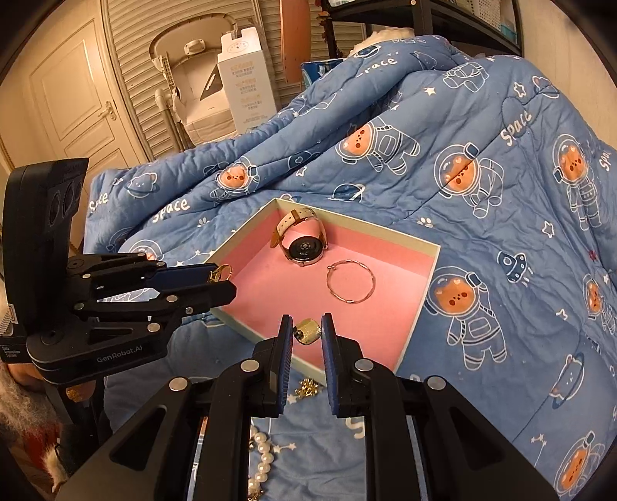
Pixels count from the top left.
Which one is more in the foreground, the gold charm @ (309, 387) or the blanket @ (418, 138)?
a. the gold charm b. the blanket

a

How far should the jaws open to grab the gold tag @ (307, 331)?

1.4 cm

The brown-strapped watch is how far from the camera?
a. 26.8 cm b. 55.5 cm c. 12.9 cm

a

